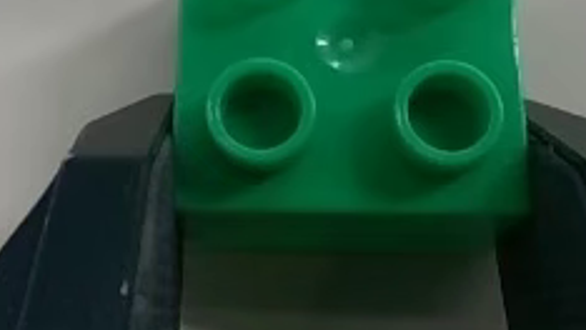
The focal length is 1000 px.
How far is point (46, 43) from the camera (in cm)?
10.9
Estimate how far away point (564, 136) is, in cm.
8.6
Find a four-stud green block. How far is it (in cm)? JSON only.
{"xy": [341, 73], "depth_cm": 9.1}
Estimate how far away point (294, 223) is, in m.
0.09
